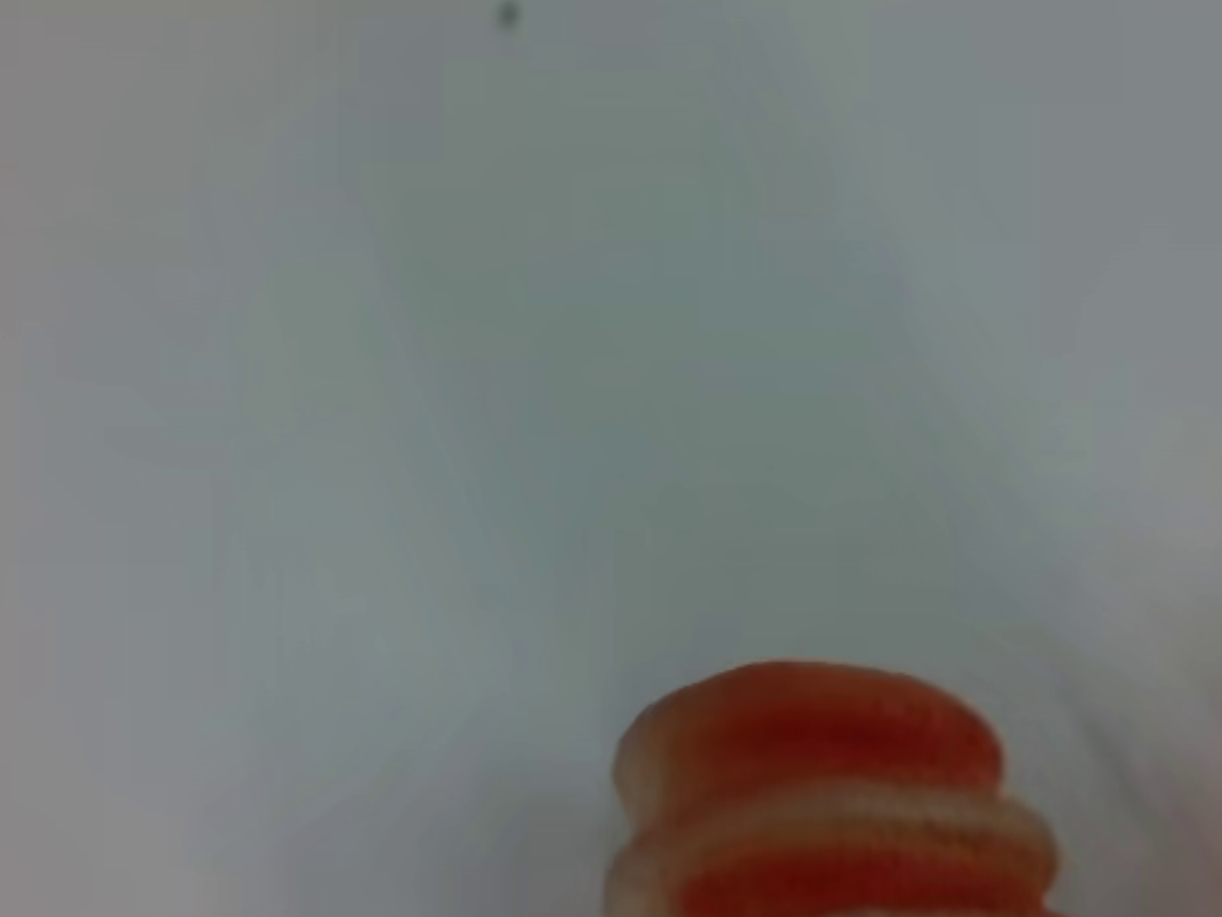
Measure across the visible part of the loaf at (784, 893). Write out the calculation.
Physical size: about 5.7 cm
Opposite edges: (604, 893), (1047, 893)
Size in the image = 1047 - 604 = 443 px
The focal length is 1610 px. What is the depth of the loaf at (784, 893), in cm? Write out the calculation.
Distance from the camera = focal length * physical size / size in the image = 1610 * 5.7 / 443 = 20.7 cm
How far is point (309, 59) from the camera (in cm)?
29.8
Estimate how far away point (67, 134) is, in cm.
27.6
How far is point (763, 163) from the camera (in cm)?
31.4
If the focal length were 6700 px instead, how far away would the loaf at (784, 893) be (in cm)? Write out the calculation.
Distance from the camera = focal length * physical size / size in the image = 6700 * 5.7 / 443 = 86.2 cm
